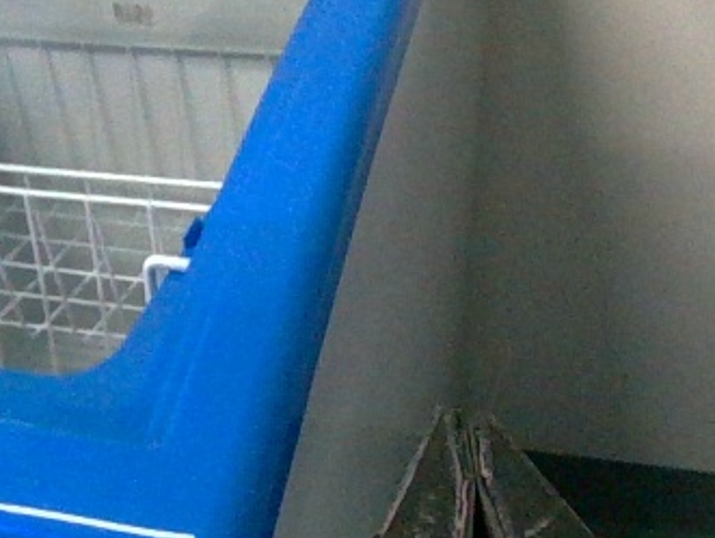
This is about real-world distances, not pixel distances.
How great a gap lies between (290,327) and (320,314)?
0.53 inches

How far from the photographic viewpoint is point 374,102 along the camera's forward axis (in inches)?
10.03

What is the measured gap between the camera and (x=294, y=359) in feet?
0.60

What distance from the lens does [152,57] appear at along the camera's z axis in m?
0.71

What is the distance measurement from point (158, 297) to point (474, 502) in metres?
0.13

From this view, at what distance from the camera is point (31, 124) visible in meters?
0.77

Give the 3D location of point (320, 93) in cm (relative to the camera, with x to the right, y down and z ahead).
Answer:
(-1.1, -5.1, 25.1)

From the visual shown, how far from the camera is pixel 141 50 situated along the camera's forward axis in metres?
0.70

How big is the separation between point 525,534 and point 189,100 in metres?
0.68

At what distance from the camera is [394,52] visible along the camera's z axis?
280 millimetres

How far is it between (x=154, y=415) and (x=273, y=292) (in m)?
0.04

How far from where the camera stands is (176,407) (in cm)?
17.3

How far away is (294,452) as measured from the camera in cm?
18.1

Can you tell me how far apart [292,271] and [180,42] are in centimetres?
54.3

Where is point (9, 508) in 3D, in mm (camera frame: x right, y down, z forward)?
(-64, 44, 160)

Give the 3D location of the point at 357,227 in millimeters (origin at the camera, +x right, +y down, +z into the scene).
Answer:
(0, -12, 241)

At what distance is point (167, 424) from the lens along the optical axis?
0.17 meters
